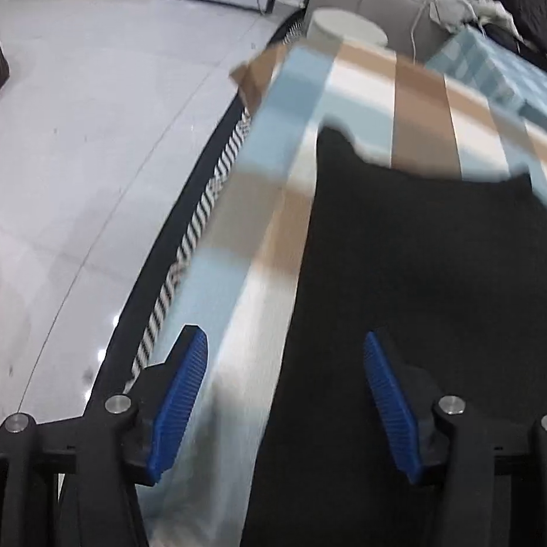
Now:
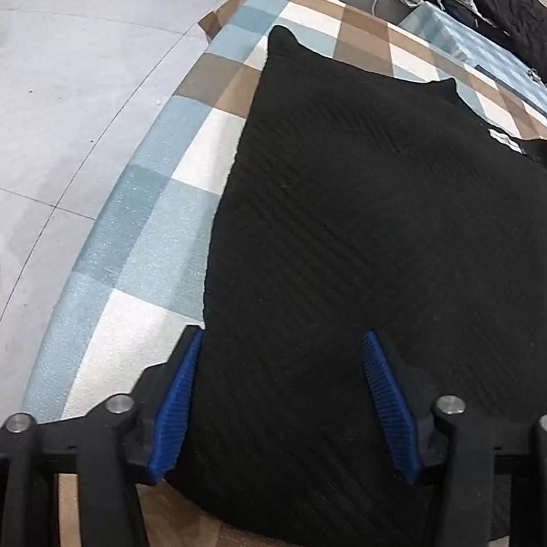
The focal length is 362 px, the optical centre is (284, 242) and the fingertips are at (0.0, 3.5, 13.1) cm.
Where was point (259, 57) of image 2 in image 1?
[307, 167]
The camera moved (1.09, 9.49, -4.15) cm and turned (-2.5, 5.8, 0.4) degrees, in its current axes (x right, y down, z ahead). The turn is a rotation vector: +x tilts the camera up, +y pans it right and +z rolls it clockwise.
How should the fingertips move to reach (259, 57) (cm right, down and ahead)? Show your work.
In image 1: (307, 167)
Lens distortion: too large to triangulate
Depth ≈ 27.8 cm
Right of the camera ≈ -2.2 cm
Down from the camera ≈ -15.7 cm
From the fingertips = (right, down, depth) − fingertips = (-2.2, -15.7, 27.8) − (0.0, 3.5, 13.1) = (-2.2, -19.2, 14.7) cm
Between the fingers? no
